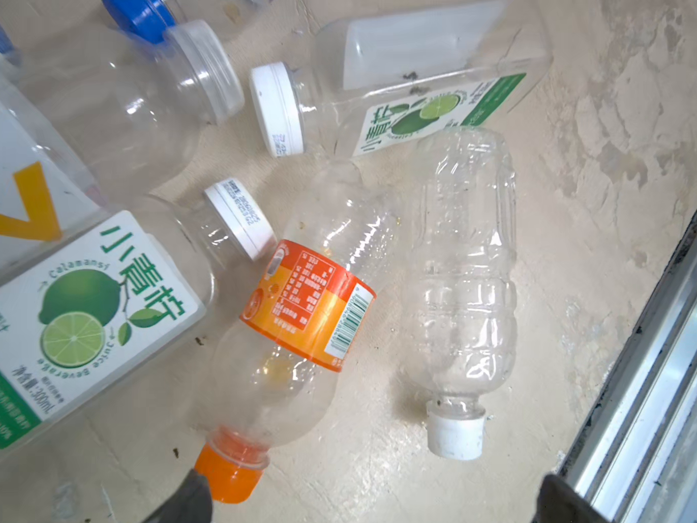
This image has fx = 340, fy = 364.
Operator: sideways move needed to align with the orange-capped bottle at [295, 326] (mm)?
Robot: 36mm to the left
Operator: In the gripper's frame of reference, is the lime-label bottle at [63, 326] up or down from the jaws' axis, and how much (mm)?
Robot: 11mm up
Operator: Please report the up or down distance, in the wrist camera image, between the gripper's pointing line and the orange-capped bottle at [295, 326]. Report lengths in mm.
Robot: 10mm up
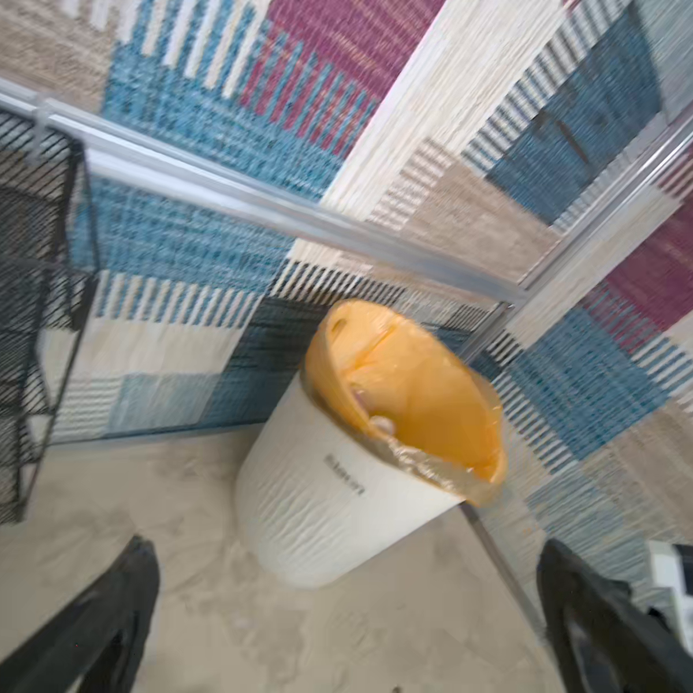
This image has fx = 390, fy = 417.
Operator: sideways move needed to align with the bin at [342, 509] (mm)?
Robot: 10mm to the left
